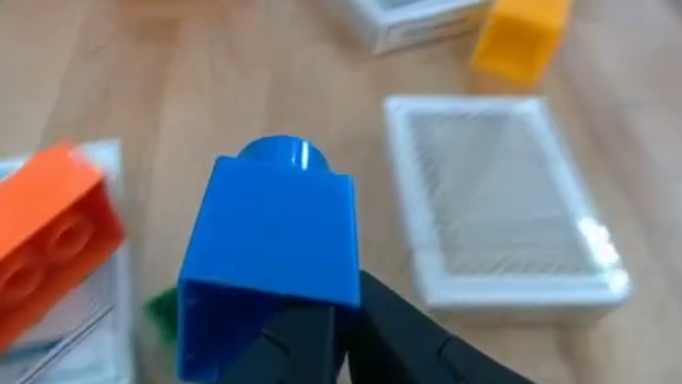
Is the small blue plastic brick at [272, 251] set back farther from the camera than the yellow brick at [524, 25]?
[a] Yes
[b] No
[b]
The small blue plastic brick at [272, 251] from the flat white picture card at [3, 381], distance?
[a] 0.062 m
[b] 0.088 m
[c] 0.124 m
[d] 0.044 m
[b]
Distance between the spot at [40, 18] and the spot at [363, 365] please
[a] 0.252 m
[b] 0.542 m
[a]
